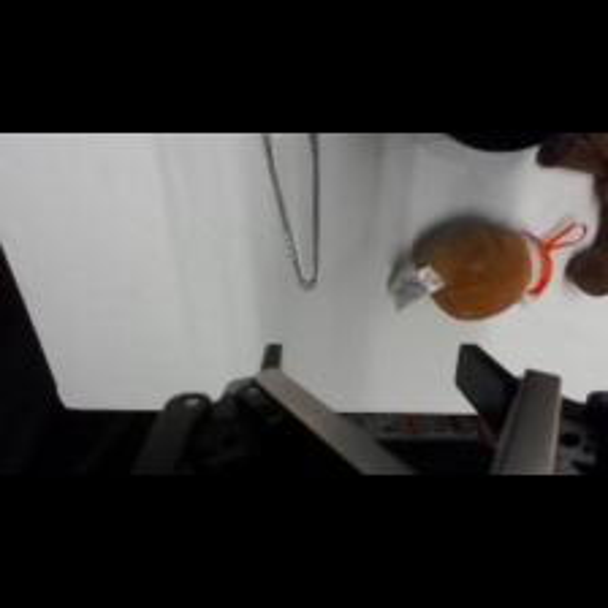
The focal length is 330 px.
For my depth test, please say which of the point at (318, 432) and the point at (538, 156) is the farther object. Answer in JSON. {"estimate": "point at (538, 156)"}
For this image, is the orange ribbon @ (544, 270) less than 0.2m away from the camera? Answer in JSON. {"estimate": false}
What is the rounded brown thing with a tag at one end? A plush toy
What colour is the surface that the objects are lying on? White
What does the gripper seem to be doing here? It is held open over a table with a few objects on it, perhaps about to pick one up.
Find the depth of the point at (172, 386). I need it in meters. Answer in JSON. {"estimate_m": 0.478}
